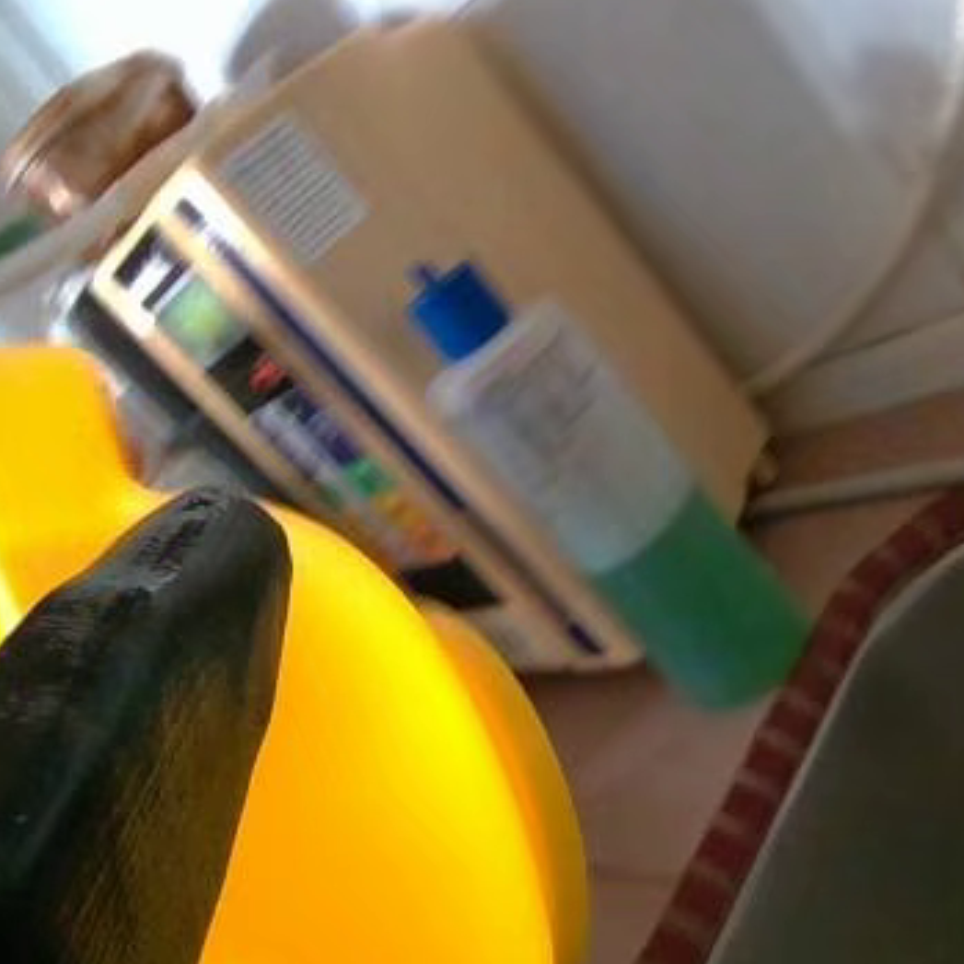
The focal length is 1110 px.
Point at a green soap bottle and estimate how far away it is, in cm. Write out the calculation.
Position in the image: (598, 509)
Edge pixels: (540, 535), (666, 436)
Apparent size = √((666 - 540)² + (535 - 436)²) = 160 px
Real size ≈ 5.9 cm
Depth = focal length × real size / apparent size = 1110 × 5.9 / 160 = 40.9 cm
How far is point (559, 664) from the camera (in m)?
0.49
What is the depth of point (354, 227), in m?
0.42
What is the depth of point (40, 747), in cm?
6.0
